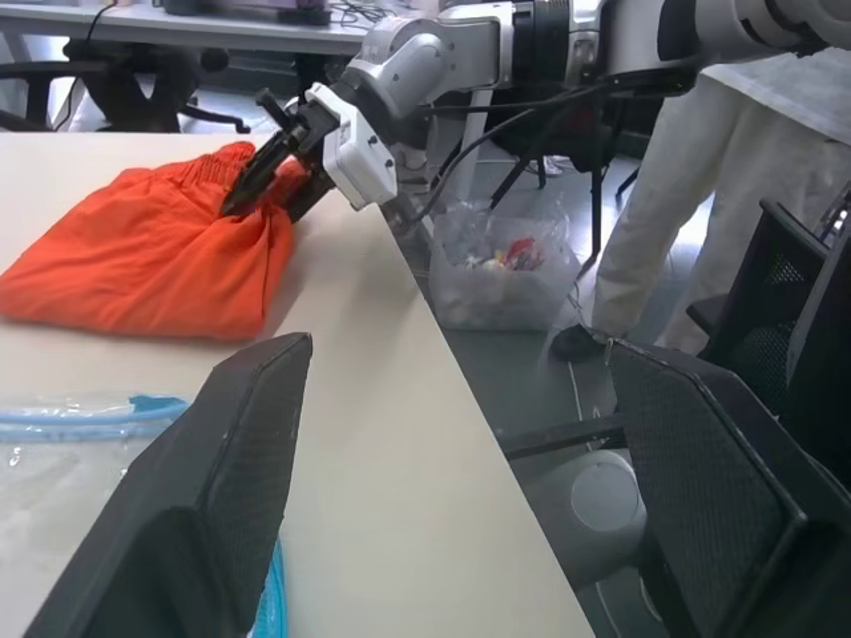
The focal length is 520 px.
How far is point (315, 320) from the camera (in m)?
0.35
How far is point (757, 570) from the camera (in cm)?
6.1
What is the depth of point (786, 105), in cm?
81.7
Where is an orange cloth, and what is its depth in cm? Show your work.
Location: (146, 258)
Edges: (48, 231), (291, 244)
Apparent size = √((291 − 48)² + (244 − 231)²) = 243 px
True size ≈ 18.3 cm
Depth = focal length × true size / apparent size = 520 × 18.3 / 243 = 39.2 cm
